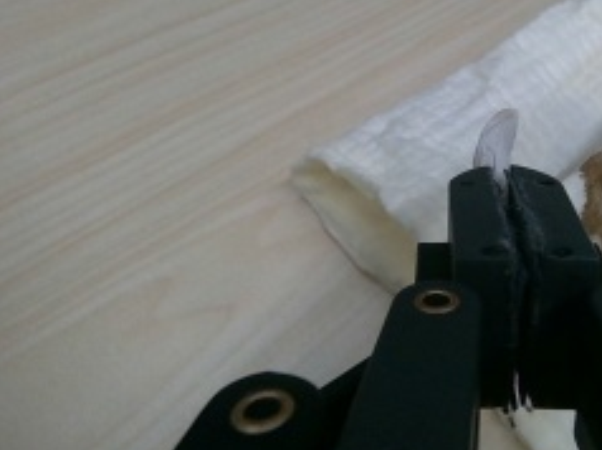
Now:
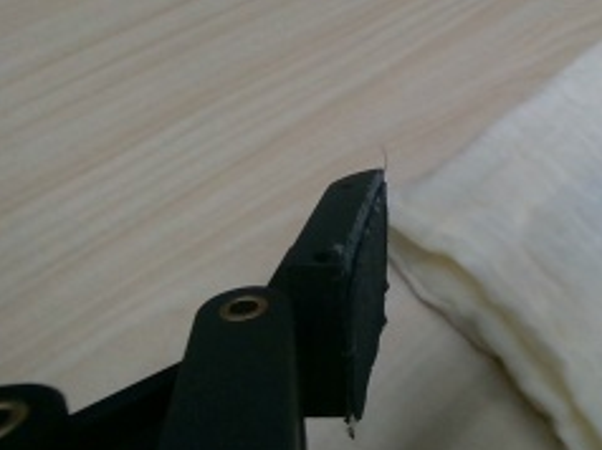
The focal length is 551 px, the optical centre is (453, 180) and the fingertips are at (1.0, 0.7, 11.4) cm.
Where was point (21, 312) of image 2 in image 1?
[31, 281]
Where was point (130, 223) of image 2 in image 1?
[122, 211]
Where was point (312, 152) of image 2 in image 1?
[278, 154]
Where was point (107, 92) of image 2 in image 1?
[100, 103]
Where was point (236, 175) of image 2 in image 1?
[213, 172]
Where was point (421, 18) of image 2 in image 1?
[372, 45]
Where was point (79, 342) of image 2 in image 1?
[80, 305]
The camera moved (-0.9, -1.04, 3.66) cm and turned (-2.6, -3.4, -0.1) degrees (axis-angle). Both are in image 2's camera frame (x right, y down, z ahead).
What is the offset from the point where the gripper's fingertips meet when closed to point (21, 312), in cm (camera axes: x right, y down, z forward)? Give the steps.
Same point in image 1: (31, 281)
Lens distortion: small
With the camera's turn undone = (31, 281) rotated by (2.6, 3.4, 0.1) degrees = (83, 251)
Disparity in x = 83 − 21 = 62 px
Pixels from centre = 83 − 453 = -370 px
Depth = (focal length × move right − pixels from centre × move ahead) ÷ disparity = (551 × (-0.9) − (-370) × 3.66) ÷ 62 = (-495.9 − (-1354.2)) ÷ 62 = 858.3 ÷ 62 = 13.8 cm
Right of the camera = (x − centre x) × depth ÷ focal length = (21 − 453) × 13.8 ÷ 551 = -10.8 cm
Down from the camera = (y − centre y) × depth ÷ focal length = (312 − 180) × 13.8 ÷ 551 = 3.3 cm
From the fingertips = (right, down, depth) − fingertips = (-10.8, 3.3, 13.8) − (1.0, 0.7, 11.4) = (-11.8, 2.6, 2.4) cm
Would closing now pinch that exact spot? no
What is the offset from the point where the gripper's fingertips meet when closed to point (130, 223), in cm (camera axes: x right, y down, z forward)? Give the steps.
Same point in image 1: (122, 211)
Lens distortion: small
With the camera's turn undone = (122, 211) rotated by (2.6, 3.4, 0.1) degrees = (165, 185)
Disparity in y = 185 − 223 = -38 px
Pixels from centre = 185 − 180 = 5 px
Depth = (focal length × move down − pixels from centre × move ahead) ÷ disparity = (551 × (-1.04) − 5 × 3.66) ÷ (-38) = (-573.04 − 18.3) ÷ (-38) = -591.34 ÷ (-38) = 15.6 cm
Right of the camera = (x − centre x) × depth ÷ focal length = (130 − 453) × 15.6 ÷ 551 = -9.1 cm
Down from the camera = (y − centre y) × depth ÷ focal length = (223 − 180) × 15.6 ÷ 551 = 1.2 cm
From the fingertips = (right, down, depth) − fingertips = (-9.1, 1.2, 15.6) − (1.0, 0.7, 11.4) = (-10.1, 0.5, 4.2) cm
Would closing now pinch that exact spot? no
